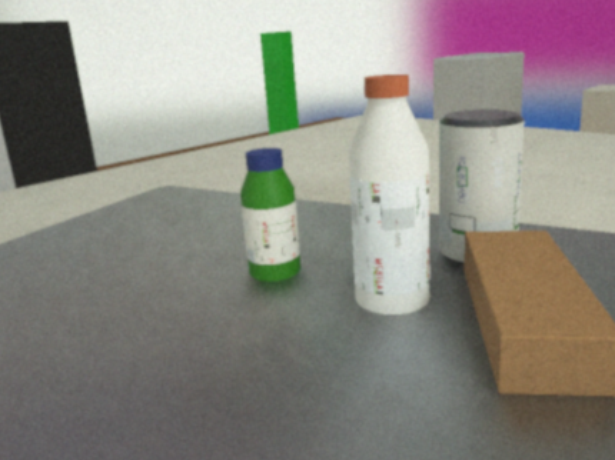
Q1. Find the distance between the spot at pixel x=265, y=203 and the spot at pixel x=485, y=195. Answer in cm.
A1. 17.3

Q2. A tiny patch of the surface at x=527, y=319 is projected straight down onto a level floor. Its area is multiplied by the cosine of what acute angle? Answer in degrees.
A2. 0

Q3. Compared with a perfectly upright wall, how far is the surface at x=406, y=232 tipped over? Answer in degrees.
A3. 0

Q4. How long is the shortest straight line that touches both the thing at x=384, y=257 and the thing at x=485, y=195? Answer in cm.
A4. 4.9

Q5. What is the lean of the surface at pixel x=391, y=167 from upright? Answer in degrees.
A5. 0

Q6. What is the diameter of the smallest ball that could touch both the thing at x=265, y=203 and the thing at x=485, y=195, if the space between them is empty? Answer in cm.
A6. 12.2

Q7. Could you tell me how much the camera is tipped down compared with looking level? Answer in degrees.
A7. 20

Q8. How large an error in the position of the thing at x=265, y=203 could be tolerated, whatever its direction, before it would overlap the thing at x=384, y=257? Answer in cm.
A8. 6.2

